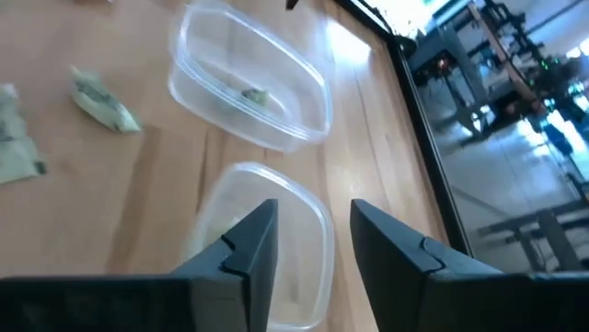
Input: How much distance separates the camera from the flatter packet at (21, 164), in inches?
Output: 6.0
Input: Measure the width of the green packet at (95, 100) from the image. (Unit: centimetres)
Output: 1.8
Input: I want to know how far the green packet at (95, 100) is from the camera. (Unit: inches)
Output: 7.3
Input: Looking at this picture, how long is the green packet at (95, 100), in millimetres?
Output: 52
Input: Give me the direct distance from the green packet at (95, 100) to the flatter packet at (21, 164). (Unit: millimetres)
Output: 55
